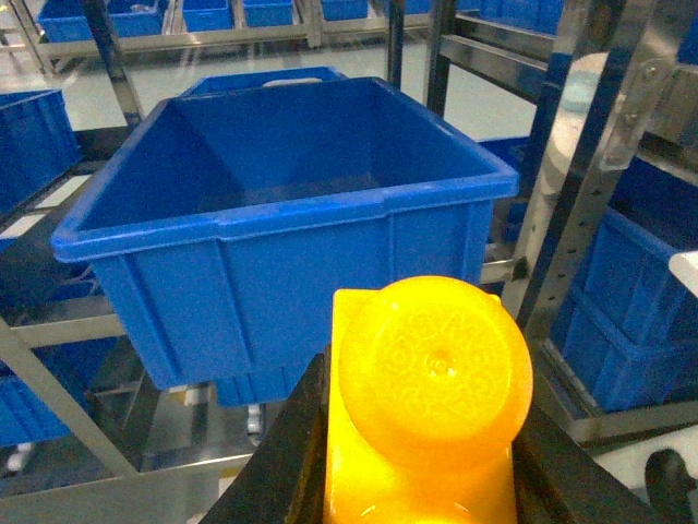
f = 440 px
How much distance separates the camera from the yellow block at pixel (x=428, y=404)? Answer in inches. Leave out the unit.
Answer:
2.5
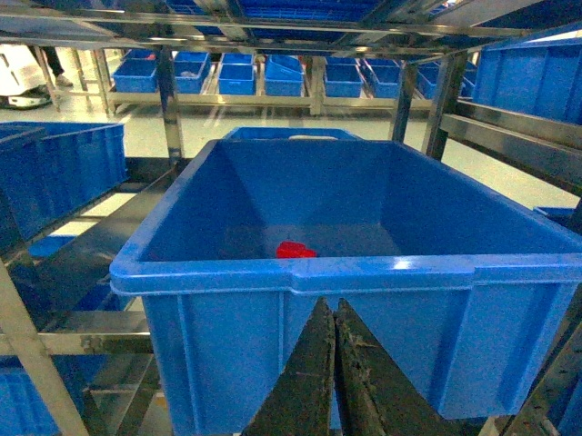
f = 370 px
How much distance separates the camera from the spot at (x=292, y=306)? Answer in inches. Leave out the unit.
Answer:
9.7
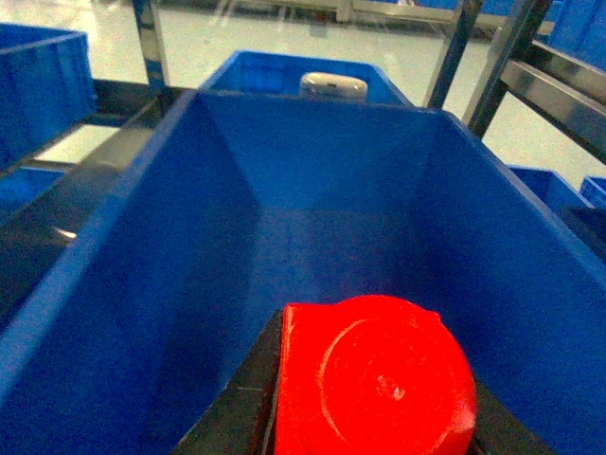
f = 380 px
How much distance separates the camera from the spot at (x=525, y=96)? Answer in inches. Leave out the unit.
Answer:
28.8
